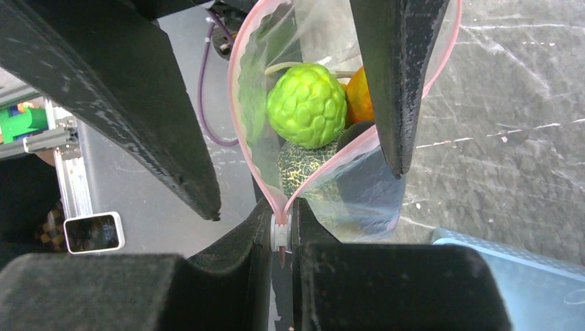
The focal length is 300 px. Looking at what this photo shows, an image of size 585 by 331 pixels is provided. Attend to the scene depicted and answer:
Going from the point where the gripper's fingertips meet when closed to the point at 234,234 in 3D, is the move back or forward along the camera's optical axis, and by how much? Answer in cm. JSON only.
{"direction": "back", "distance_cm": 5.6}

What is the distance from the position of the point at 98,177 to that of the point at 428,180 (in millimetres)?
633

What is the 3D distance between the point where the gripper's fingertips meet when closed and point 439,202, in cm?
34.7

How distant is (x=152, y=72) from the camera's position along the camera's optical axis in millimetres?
93

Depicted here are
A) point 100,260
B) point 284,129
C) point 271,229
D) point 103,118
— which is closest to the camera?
point 100,260

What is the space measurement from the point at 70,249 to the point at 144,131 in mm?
752

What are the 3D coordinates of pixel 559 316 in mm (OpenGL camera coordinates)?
(341, -200, -388)

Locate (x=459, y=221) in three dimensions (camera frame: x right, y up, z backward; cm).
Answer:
(22.7, -8.1, -41.9)

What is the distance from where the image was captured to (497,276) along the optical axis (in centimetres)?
3.2

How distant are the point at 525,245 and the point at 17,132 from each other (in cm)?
99.9

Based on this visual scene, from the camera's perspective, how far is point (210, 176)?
0.110 metres

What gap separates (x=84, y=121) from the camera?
0.077 metres

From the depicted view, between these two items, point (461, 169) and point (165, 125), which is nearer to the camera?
point (165, 125)

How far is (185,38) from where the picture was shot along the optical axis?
529 millimetres

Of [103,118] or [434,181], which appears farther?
[434,181]

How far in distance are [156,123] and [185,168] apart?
1.6cm

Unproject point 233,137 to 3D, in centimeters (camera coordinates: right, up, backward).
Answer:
(-11.0, 4.5, -51.1)

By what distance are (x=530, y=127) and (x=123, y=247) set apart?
0.730 metres

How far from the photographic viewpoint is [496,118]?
0.397 meters

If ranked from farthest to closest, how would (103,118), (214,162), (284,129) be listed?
(214,162), (284,129), (103,118)

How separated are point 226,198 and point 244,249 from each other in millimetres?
460

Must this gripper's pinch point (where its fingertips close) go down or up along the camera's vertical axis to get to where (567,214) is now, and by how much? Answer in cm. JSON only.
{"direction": "down", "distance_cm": 4.6}

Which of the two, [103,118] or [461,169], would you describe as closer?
[103,118]

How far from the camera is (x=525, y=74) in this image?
38.4 centimetres

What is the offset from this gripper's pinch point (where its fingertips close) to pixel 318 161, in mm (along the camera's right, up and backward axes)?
(25, 22, -127)

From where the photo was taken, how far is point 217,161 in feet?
1.722

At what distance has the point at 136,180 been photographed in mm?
588
